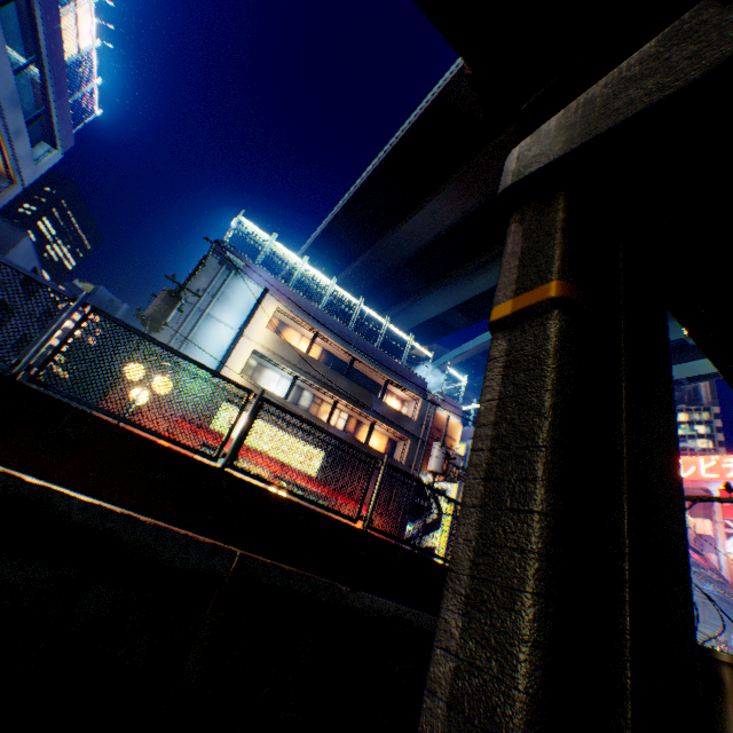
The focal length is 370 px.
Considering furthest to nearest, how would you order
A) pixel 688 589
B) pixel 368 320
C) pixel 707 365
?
pixel 368 320
pixel 707 365
pixel 688 589

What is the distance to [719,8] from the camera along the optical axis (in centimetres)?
502

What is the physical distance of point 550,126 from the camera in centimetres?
725

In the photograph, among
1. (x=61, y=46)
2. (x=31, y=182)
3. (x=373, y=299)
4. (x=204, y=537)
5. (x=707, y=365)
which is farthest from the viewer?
(x=373, y=299)

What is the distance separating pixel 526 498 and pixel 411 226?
2779cm

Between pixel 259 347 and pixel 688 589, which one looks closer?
pixel 688 589

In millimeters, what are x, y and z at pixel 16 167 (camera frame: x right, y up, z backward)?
(-17095, 9709, -17906)

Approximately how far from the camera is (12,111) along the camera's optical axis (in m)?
15.7

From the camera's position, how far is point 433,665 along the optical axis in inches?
162

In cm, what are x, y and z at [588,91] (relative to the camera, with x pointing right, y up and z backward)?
(410, 509, -677)

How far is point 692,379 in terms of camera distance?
34250 millimetres

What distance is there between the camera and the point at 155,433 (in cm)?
481

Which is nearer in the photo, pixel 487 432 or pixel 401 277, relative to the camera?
pixel 487 432

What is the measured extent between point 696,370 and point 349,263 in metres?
31.9

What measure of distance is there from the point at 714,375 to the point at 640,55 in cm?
3847

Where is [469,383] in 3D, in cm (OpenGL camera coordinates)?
(1287, -209, -4603)

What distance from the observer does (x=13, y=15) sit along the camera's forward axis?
14.1 m

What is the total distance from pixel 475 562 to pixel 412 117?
28.6m

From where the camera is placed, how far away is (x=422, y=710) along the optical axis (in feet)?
13.0

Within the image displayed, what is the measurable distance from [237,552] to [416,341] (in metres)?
42.3

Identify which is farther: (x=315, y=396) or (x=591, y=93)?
(x=315, y=396)

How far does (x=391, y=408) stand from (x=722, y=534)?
6158 cm

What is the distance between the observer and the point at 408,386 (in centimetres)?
2445
